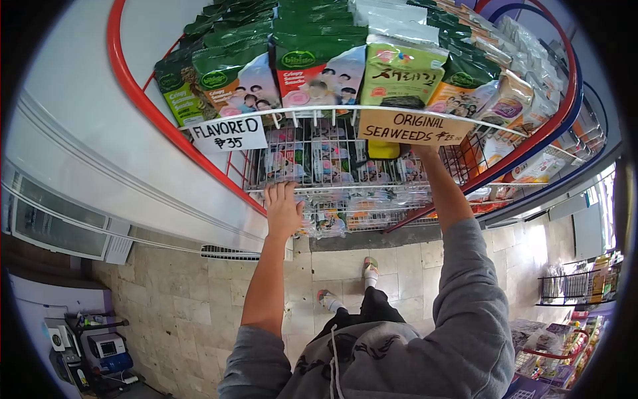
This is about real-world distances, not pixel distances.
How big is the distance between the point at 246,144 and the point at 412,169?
0.534 m

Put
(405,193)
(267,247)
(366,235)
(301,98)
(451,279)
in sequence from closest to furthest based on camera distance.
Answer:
1. (301,98)
2. (451,279)
3. (267,247)
4. (405,193)
5. (366,235)

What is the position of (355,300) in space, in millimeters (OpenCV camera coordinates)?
(261, 656, 1262)

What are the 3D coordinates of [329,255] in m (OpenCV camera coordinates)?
(0.083, 0.355, 1.378)

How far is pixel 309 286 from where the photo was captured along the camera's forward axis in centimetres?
132.4

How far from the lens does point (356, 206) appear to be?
835mm

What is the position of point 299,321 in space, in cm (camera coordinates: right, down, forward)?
(-12.5, 82.7, 126.3)

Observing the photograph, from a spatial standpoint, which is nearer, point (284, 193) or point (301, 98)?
point (301, 98)

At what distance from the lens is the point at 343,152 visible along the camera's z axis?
24.75 inches

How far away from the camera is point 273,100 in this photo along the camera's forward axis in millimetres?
209

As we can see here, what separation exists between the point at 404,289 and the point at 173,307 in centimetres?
191.5

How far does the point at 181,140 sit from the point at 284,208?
28.7cm

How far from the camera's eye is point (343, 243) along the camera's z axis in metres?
1.405

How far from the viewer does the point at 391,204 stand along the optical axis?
2.421 ft

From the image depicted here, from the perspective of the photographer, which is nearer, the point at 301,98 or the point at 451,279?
the point at 301,98

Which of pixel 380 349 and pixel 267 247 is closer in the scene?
pixel 380 349

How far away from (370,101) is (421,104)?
6.7cm

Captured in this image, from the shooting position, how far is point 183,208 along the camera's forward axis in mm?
290

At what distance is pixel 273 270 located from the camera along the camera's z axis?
409 mm

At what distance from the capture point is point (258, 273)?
15.90 inches

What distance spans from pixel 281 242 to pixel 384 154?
1.216 feet

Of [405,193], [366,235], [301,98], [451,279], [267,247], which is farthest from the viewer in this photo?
[366,235]

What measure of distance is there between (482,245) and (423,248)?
3.983 ft
